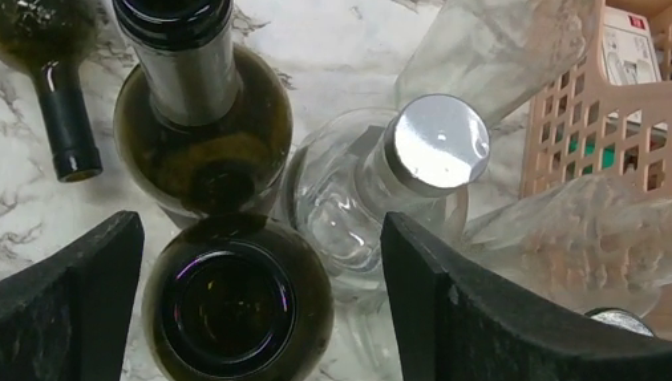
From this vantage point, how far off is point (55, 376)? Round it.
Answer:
3 inches
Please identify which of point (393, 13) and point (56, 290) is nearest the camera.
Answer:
Point (56, 290)
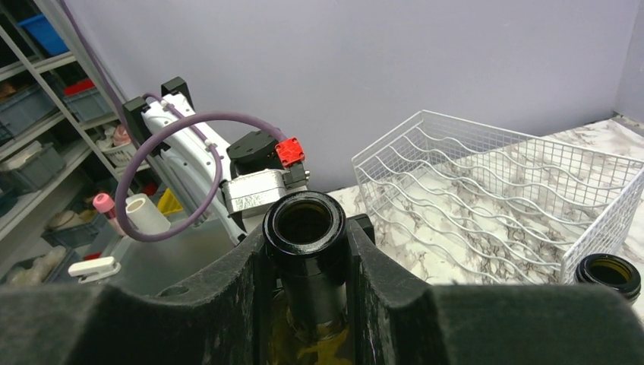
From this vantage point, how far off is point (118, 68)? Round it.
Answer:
26 inches
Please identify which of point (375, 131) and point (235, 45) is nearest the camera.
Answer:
Point (235, 45)
